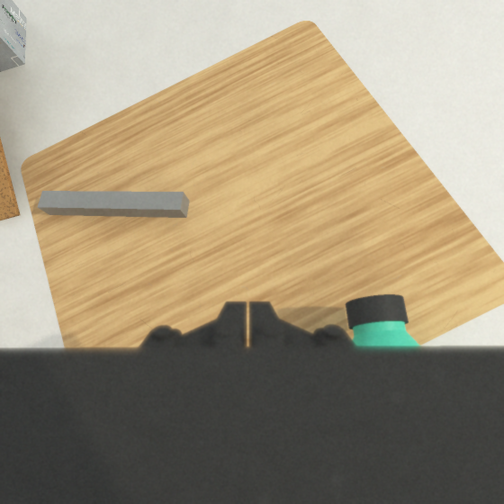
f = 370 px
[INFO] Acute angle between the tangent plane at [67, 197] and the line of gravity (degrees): 90
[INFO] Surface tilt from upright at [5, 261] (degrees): 90
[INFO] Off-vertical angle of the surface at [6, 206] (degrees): 68
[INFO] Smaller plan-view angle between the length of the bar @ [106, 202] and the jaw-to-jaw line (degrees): 6
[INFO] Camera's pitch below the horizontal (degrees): 68
